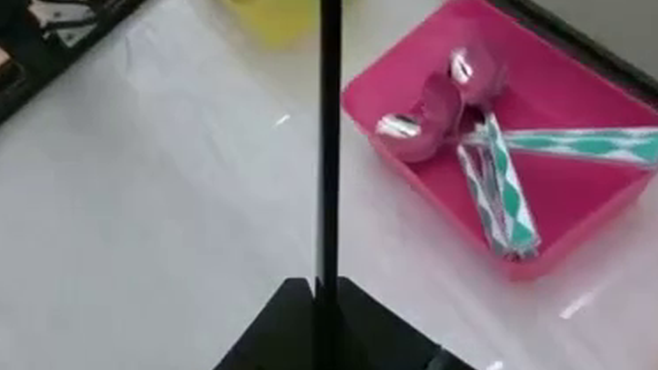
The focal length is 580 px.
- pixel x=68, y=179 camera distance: 58.1 cm.
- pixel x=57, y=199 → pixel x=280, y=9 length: 30.2 cm.
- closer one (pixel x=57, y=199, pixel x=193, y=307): Pixel x=193, y=307.
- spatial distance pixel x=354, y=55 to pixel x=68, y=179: 32.3 cm.
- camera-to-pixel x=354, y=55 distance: 53.3 cm.
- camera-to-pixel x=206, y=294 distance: 47.1 cm.
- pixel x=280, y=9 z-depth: 52.3 cm.
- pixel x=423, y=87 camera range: 46.8 cm.
